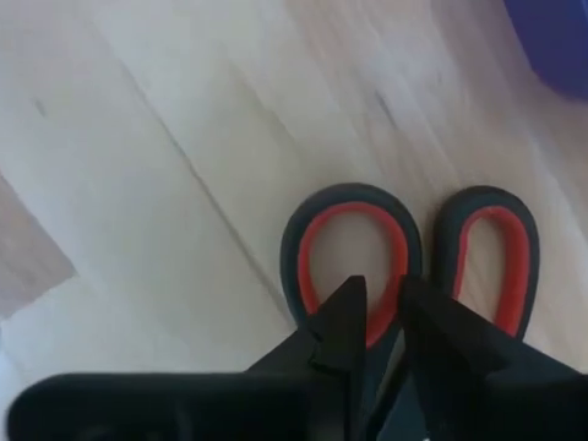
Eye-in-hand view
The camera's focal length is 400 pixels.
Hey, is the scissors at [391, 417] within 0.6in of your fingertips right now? no
